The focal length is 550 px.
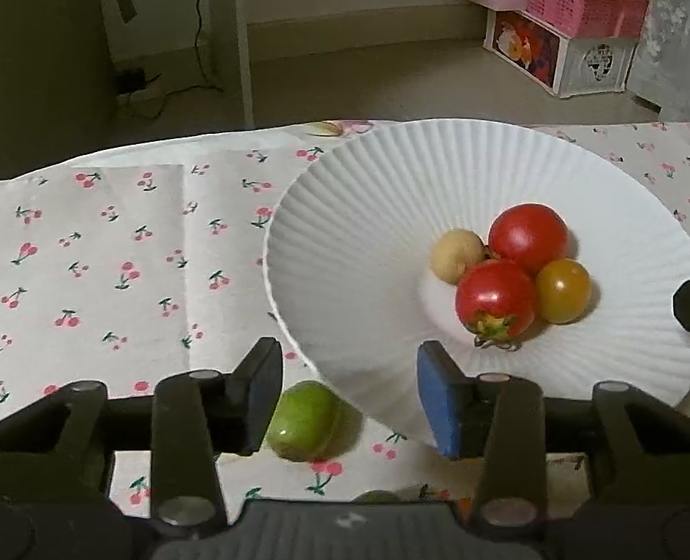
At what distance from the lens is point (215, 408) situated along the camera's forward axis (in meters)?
0.10

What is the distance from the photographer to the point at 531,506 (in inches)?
2.51

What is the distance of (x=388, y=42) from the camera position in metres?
1.29

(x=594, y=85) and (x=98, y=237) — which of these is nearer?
(x=98, y=237)

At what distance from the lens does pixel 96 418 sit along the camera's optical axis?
8.4 centimetres

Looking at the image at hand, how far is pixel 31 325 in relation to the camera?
25.1cm

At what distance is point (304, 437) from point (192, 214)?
16.4cm

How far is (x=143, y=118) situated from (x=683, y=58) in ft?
3.67

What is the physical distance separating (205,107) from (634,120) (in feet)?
3.08

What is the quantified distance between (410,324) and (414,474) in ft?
0.22

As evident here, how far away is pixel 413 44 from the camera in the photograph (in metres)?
1.30

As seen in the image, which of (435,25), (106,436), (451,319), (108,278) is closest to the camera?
(106,436)

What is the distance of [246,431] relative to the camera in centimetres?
10.6

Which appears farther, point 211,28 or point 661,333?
point 211,28

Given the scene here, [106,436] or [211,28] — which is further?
[211,28]

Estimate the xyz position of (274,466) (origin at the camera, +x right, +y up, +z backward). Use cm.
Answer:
(-2.8, -7.5, -21.0)

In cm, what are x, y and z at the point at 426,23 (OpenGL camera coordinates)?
(21.3, 66.0, -128.7)

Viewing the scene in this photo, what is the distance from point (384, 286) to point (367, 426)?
6.8 cm

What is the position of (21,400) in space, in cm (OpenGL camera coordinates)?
(-15.2, -6.0, -22.1)

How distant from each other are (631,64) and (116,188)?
3.780 ft

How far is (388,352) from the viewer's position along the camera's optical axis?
0.725 feet

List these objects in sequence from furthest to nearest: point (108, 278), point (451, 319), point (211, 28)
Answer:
1. point (211, 28)
2. point (108, 278)
3. point (451, 319)

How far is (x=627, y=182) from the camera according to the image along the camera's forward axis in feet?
0.90
